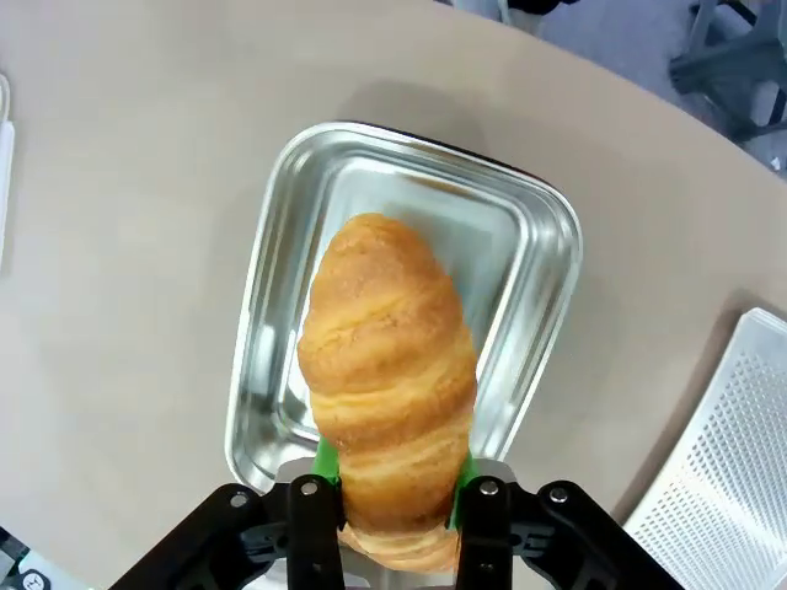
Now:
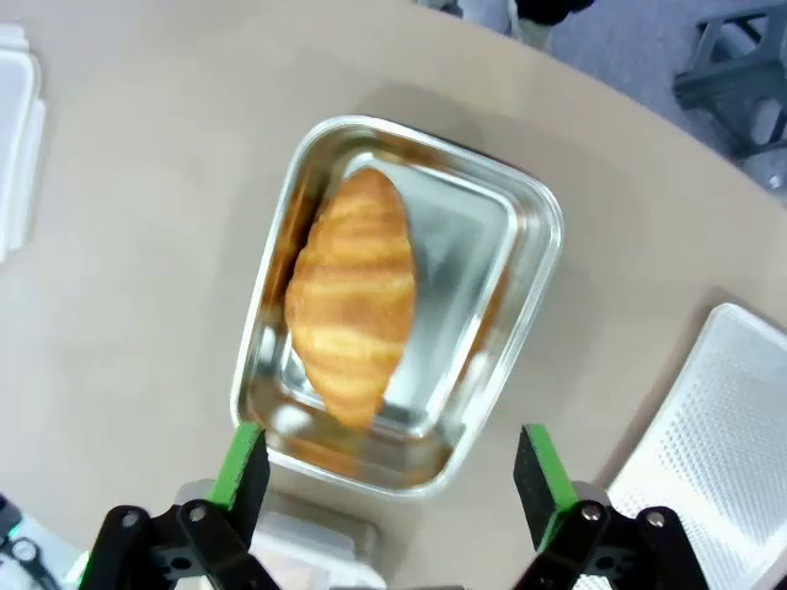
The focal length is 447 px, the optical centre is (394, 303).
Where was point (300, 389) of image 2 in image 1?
[299, 425]
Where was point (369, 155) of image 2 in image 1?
[359, 161]
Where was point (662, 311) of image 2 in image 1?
[688, 318]
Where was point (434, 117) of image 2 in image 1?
[429, 116]
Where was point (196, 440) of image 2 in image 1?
[192, 478]
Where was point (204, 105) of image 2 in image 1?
[173, 118]
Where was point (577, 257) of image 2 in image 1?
[596, 265]
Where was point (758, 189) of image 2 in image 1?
[782, 180]
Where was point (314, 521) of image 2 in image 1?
hidden
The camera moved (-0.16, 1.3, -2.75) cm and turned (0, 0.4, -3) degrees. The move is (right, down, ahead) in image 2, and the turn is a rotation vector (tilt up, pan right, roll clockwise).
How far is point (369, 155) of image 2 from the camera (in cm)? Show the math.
In image 1: (359, 161)
Lens distortion: small
Corrected for the turn = (359, 161) rotated by (0, -0.4, 3) degrees = (363, 159)
Disparity in x = 363 - 369 = -6 px, too small to triangulate
Depth: about 23.4 cm
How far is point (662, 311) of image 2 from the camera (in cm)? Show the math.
In image 1: (688, 318)
Lens distortion: too large to triangulate
Depth: about 25.1 cm
